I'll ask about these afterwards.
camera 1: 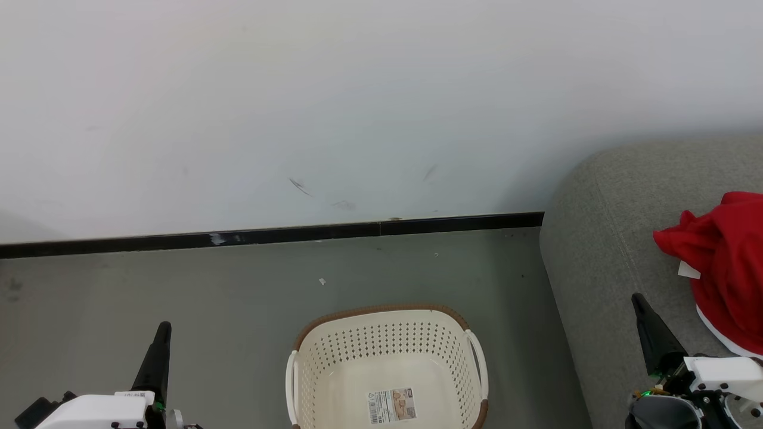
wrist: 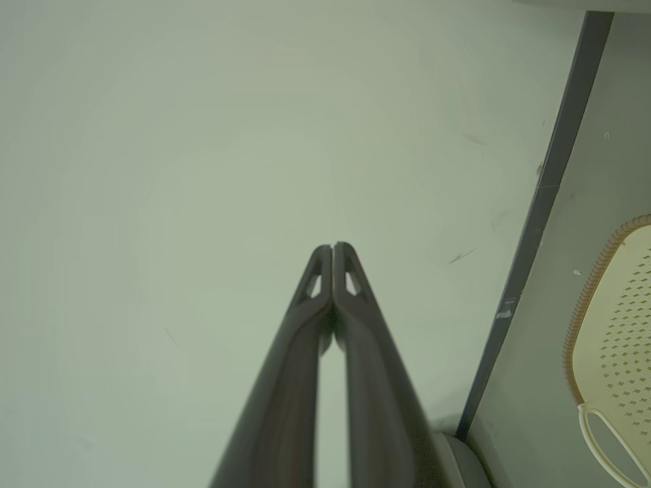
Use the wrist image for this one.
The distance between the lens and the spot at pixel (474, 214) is 63.9 cm.
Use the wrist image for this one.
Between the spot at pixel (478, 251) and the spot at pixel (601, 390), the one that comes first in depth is the spot at pixel (601, 390).
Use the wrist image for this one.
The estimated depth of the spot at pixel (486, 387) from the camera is 79.5 cm.
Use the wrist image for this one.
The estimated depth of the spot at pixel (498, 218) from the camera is 64.9 cm.
